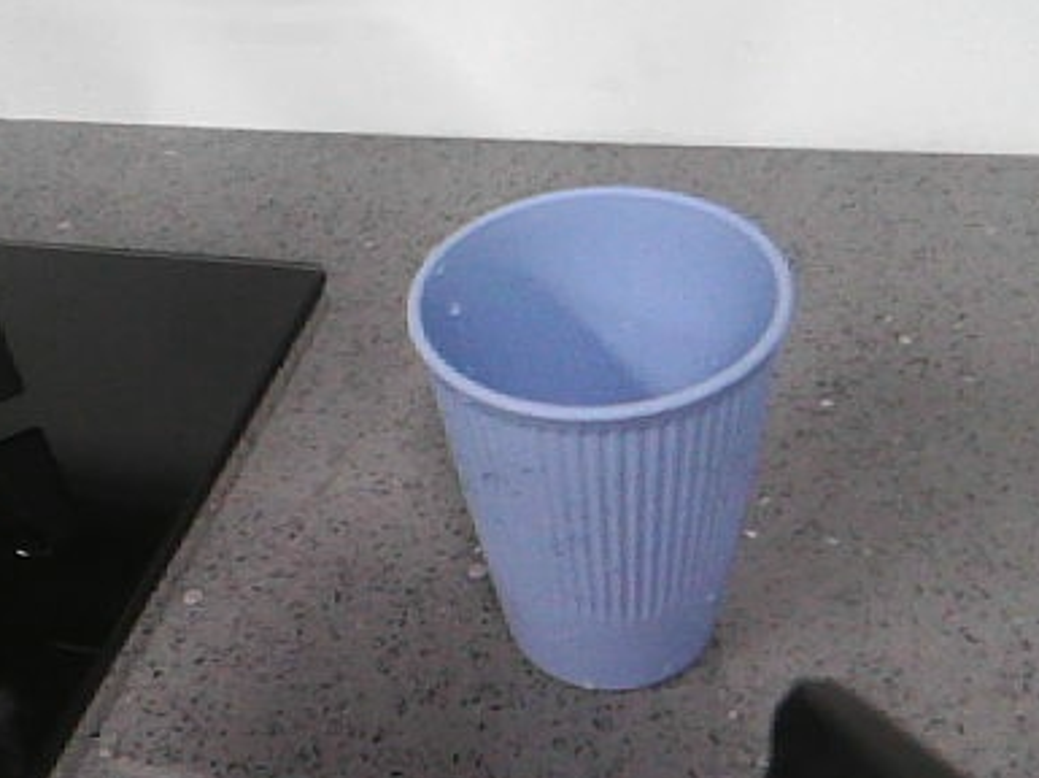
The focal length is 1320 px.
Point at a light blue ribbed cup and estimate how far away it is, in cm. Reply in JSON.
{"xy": [597, 330], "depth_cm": 33.2}
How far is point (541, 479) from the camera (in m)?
0.275
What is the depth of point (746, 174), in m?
0.501
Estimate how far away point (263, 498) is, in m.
0.407
